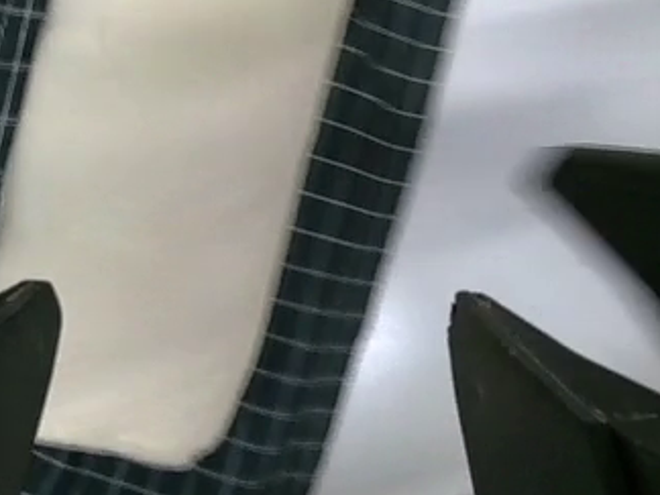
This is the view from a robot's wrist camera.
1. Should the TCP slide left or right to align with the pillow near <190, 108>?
left
